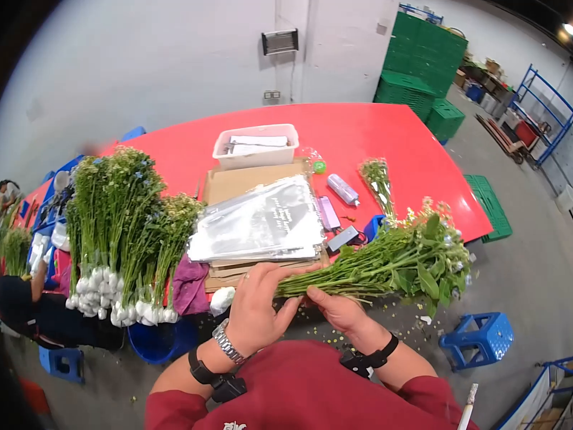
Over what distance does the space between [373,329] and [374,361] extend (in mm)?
72

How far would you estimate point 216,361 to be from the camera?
0.266 metres

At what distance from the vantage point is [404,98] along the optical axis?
6.488ft

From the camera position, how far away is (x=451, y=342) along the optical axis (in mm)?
1125

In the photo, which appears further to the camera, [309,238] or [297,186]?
[297,186]

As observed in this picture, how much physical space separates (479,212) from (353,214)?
111.8 cm

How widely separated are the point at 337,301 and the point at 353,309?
32 mm

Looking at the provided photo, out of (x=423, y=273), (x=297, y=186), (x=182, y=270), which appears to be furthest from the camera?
(x=297, y=186)

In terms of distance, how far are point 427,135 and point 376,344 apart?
1753 millimetres

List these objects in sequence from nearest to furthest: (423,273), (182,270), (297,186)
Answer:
1. (423,273)
2. (182,270)
3. (297,186)

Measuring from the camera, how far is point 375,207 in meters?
0.965

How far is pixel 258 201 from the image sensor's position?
0.856m

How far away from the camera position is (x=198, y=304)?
2.464 feet

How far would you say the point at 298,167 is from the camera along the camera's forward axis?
3.273ft

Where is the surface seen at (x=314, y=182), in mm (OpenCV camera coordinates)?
(133, -155, 1036)

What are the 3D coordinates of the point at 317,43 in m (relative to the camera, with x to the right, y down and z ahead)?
(0.231, -1.657, 1.635)

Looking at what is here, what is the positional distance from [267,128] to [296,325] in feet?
4.213

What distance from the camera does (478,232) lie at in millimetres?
1189

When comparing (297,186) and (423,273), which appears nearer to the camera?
(423,273)

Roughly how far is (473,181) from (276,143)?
1706mm

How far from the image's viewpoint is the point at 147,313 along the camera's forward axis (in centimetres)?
66.7

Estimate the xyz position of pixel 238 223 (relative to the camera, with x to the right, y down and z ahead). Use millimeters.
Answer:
(-180, 31, 813)
